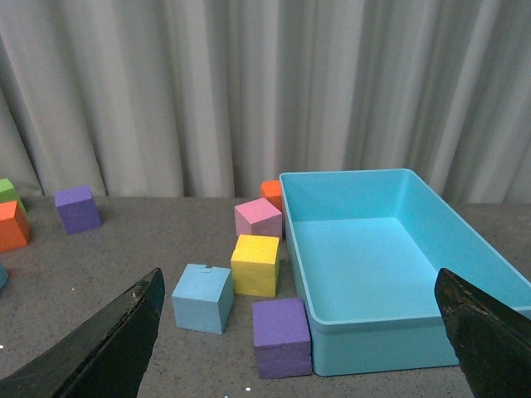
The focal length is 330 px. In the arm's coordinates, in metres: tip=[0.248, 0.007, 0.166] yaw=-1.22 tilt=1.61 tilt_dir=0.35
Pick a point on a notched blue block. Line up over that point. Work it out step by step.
Notched blue block: pixel (203, 297)
Where the gripper would land: below the picture
Offset right in the picture ~ -0.090 m
Offset up in the picture ~ 0.219 m
Picture right, in the arm's axes = (cos(yaw), sin(yaw)) = (cos(-1.22), sin(-1.22)) = (0.344, -0.939)
Picture up, in the arm's axes = (-sin(yaw), cos(yaw)) = (0.939, 0.344)
Move = offset right * picture right + offset up * picture up = -0.090 * (0.344, -0.939) + 0.219 * (0.939, 0.344) = (0.175, 0.160) m
Target = tip + move = (0.248, 0.007) + (0.175, 0.160) = (0.423, 0.167) m
Length of the move = sqrt(0.175**2 + 0.160**2) = 0.237 m
Lined up to begin with (within 0.02 m)? 0.237 >= 0.02, so no
